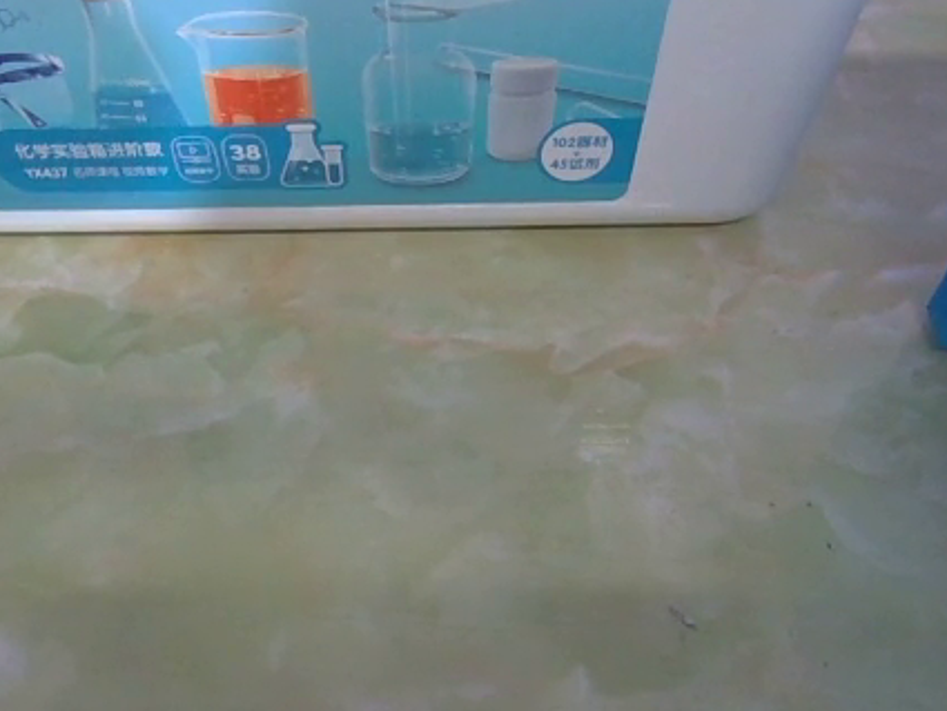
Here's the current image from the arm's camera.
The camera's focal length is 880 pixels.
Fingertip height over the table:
3 inches.
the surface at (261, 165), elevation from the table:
1 inch.
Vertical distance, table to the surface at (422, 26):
3 inches.
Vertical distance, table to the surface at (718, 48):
2 inches.
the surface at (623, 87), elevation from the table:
2 inches.
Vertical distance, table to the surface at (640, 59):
2 inches.
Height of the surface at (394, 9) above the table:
3 inches.
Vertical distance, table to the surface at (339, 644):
0 inches.
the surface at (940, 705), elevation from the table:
0 inches.
